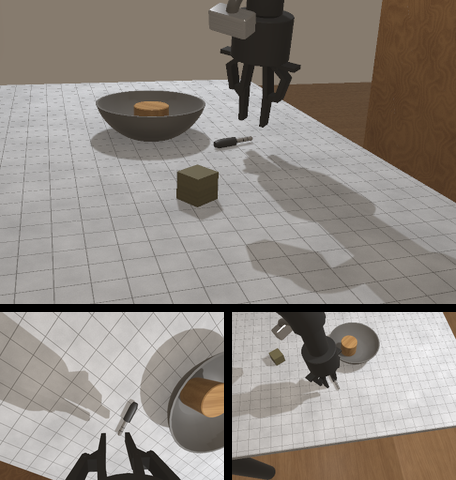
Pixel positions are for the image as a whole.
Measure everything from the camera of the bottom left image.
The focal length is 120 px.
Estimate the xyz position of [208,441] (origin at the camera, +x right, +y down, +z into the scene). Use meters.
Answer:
(0.161, 0.077, 0.197)

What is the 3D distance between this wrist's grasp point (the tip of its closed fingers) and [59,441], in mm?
98

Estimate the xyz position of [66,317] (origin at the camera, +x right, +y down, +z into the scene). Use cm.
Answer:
(-5.4, -9.3, 13.8)

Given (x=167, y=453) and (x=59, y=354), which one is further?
(x=167, y=453)

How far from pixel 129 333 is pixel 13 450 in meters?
0.249

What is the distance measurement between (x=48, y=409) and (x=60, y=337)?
0.101m

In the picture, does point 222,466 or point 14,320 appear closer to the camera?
point 14,320

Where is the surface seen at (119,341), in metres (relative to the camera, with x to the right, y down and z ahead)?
(0.010, -0.072, 0.155)

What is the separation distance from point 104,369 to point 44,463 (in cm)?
19.1

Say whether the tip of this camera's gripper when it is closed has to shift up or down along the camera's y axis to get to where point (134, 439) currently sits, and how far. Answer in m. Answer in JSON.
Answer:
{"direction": "down", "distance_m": 0.023}

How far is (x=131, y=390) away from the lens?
0.596 feet

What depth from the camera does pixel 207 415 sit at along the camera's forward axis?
160 mm

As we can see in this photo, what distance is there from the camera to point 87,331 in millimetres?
146

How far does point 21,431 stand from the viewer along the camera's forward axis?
0.581 feet

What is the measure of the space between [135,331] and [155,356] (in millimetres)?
46

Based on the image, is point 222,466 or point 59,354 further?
point 222,466

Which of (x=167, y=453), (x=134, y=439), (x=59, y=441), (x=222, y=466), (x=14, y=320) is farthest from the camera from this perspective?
(x=222, y=466)

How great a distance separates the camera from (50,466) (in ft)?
0.679

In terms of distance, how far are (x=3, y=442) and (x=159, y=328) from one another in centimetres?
28.1

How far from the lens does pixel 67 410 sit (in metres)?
0.177

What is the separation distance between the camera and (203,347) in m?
0.176

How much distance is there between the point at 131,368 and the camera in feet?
0.559

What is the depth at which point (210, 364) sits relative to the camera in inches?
6.63

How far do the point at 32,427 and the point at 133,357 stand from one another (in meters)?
0.183

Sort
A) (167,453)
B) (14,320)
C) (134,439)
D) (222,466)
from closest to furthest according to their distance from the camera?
(14,320), (134,439), (167,453), (222,466)

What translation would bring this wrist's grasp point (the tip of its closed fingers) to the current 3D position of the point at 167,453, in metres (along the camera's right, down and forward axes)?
(0.111, 0.061, 0.081)

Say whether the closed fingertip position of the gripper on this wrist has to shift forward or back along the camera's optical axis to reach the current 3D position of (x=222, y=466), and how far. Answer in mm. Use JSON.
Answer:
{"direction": "forward", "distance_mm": 126}
